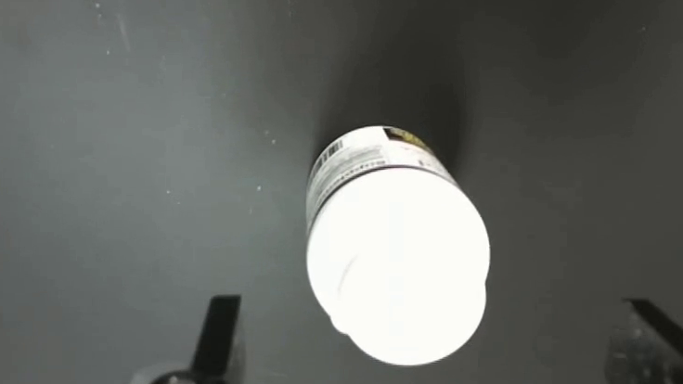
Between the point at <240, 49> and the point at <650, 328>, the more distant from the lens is the point at <240, 49>.
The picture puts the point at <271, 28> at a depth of 0.260 metres.
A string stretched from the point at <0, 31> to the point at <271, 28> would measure 0.101 metres.
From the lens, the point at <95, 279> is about 0.286 metres away.
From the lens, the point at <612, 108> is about 0.278 metres away.
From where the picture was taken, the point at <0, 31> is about 0.253 metres away.
